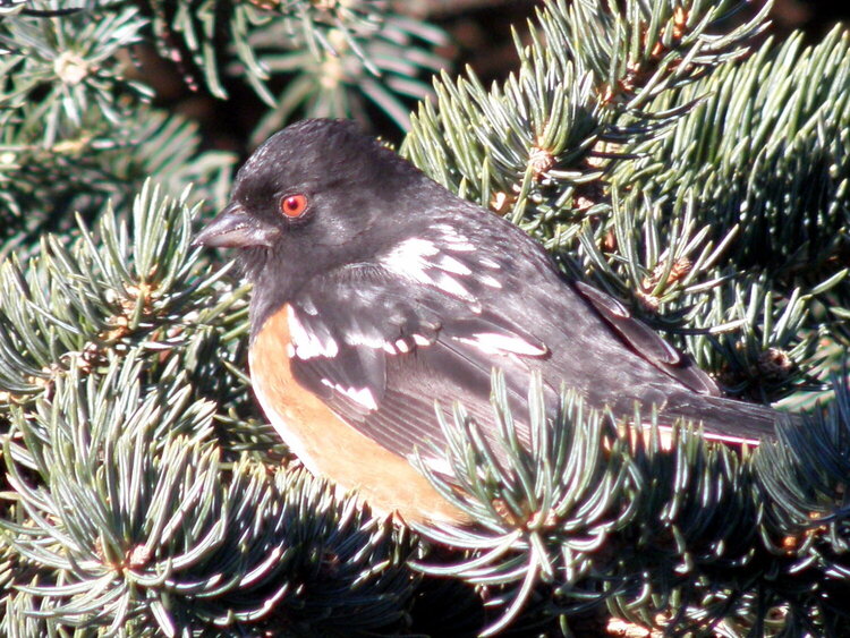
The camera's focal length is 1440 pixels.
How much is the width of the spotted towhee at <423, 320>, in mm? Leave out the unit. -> 74
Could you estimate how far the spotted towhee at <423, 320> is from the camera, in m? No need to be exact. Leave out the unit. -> 0.34
